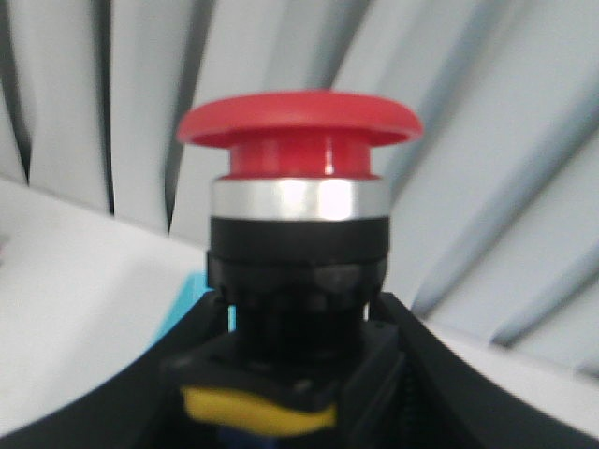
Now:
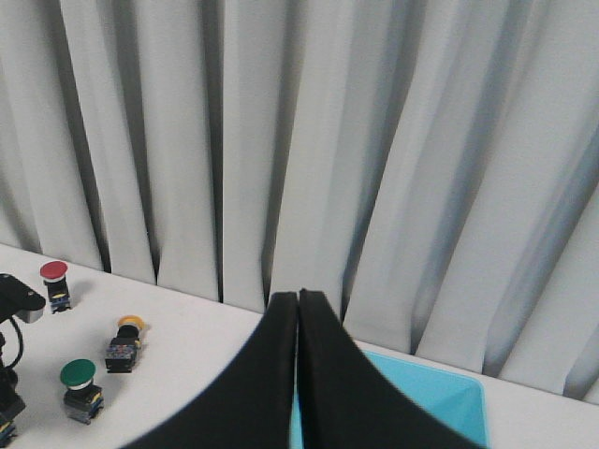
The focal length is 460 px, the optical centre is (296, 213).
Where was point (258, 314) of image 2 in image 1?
[159, 236]
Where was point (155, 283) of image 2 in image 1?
[26, 183]
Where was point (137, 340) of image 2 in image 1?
out of view
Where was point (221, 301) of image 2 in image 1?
[111, 212]
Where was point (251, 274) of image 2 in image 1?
[149, 187]
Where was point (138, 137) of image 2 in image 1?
out of view
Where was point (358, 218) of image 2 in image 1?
hidden
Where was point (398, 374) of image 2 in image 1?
hidden
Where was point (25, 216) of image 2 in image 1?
out of view
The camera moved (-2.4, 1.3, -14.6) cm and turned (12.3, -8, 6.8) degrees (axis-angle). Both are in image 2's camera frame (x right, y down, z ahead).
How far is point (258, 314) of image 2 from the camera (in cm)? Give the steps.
Same point in image 1: (159, 236)
Lens distortion: small
With the camera's turn undone = (159, 236) rotated by (-12.3, 8, -6.8) degrees = (232, 348)
Parallax in y = 348 − 314 = 34 px
Pixels from centre = 348 − 213 = 135 px
Depth = (focal length × move down − pixels from centre × move ahead) ÷ parallax = (460 × 1.3 − 135 × (-14.6)) ÷ 34 = (598 − (-1971)) ÷ 34 = 2569 ÷ 34 = 75.6 cm
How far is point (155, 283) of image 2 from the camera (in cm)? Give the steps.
Same point in image 1: (26, 183)
Lens distortion: small
With the camera's turn undone = (26, 183) rotated by (-12.3, 8, -6.8) degrees = (107, 308)
Parallax in x = 107 − 155 = -48 px
Pixels from centre = 107 − 296 = -189 px
Depth = (focal length × move right − pixels from centre × move ahead) ÷ parallax = (460 × (-2.4) − (-189) × (-14.6)) ÷ (-48) = (-1104 − 2759.4) ÷ (-48) = -3863.4 ÷ (-48) = 80.5 cm
